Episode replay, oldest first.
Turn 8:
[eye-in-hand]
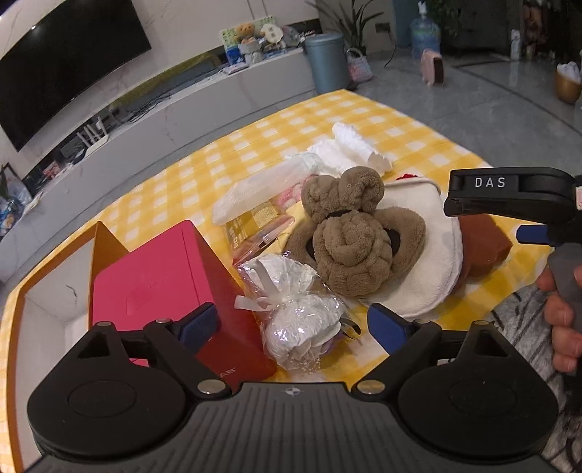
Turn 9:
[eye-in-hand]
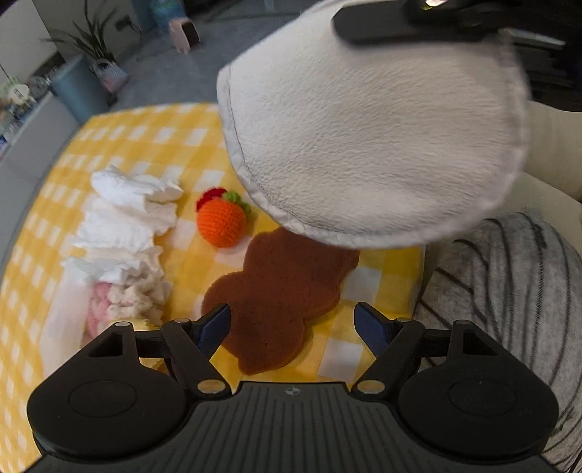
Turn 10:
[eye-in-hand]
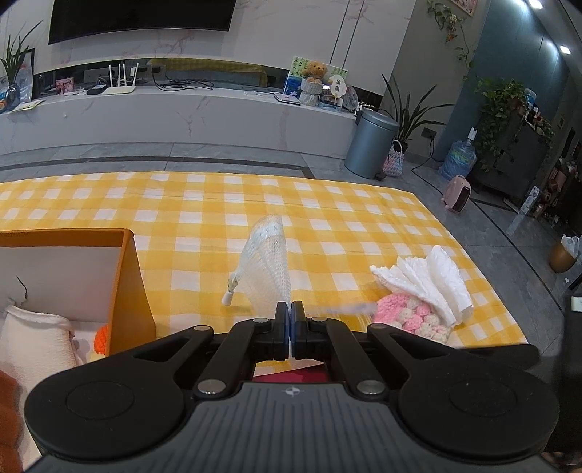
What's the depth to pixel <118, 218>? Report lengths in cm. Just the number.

29.7

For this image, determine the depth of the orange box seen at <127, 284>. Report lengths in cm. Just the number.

13.8

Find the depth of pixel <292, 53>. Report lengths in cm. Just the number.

137.6

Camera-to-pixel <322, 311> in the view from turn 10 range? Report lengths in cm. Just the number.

27.7

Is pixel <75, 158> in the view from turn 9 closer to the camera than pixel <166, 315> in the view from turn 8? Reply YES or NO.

NO.

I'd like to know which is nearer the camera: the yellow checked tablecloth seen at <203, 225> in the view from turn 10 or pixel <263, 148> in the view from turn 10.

yellow checked tablecloth seen at <203, 225> in the view from turn 10

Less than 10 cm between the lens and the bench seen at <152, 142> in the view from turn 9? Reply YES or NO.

NO.

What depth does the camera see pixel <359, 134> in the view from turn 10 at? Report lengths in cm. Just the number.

148.4

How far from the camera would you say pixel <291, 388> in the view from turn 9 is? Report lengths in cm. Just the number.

6.0

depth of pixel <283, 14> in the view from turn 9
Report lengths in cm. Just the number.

138.7

